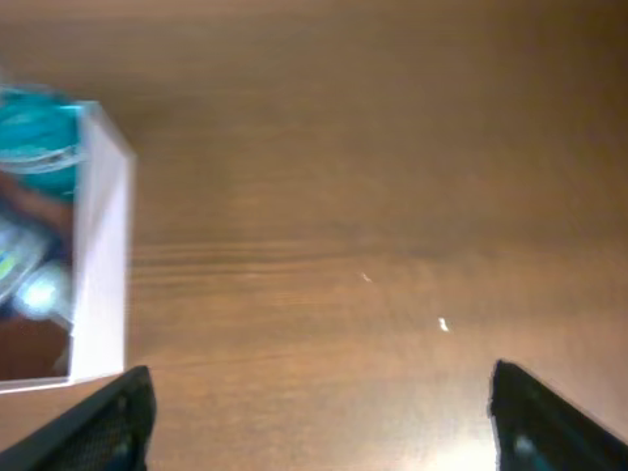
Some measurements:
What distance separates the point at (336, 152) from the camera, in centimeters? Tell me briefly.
In camera coordinates, the point at (336, 152) has a depth of 40.7 centimeters.

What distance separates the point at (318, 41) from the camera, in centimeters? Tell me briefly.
In camera coordinates, the point at (318, 41) has a depth of 43.5 centimeters.

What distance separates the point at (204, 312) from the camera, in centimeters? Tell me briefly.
In camera coordinates, the point at (204, 312) has a depth of 36.3 centimeters.

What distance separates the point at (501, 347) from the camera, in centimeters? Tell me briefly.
In camera coordinates, the point at (501, 347) has a depth of 37.7 centimeters.

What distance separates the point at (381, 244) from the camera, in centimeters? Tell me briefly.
In camera coordinates, the point at (381, 244) has a depth of 38.9 centimeters.

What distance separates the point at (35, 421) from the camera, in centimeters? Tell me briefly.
In camera coordinates, the point at (35, 421) has a depth of 33.3 centimeters.

